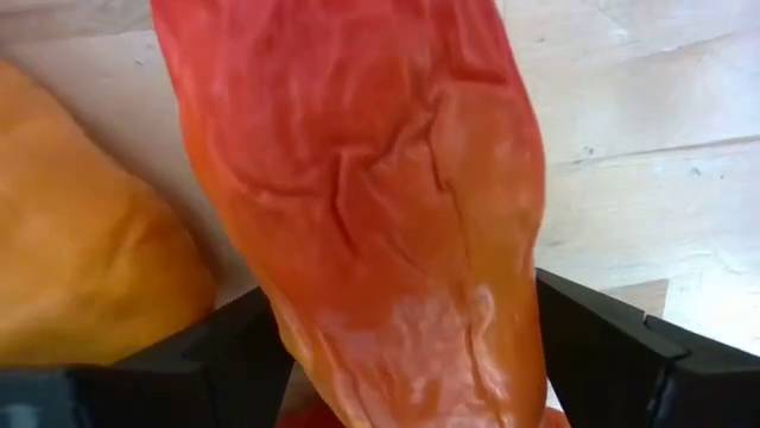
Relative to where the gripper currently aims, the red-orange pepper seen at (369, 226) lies one centimetre to the left and three centimetres up.
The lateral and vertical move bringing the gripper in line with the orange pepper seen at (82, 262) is seven centimetres to the left and two centimetres up.
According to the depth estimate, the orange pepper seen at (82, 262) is eight centimetres from the camera.
